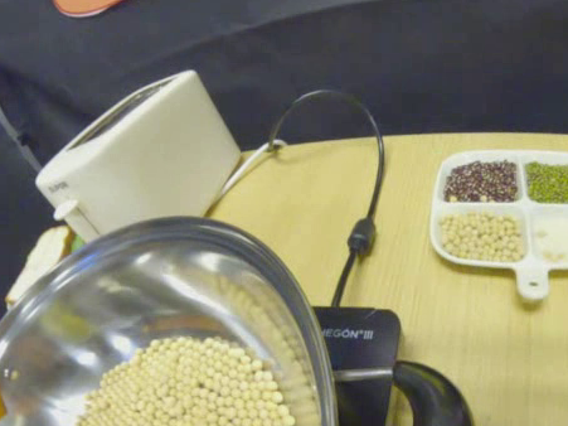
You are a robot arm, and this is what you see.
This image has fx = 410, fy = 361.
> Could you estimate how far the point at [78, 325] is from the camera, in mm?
Approximately 247 mm.
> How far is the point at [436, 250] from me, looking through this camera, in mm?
Approximately 304 mm.
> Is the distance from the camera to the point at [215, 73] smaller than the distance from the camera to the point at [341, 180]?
No.
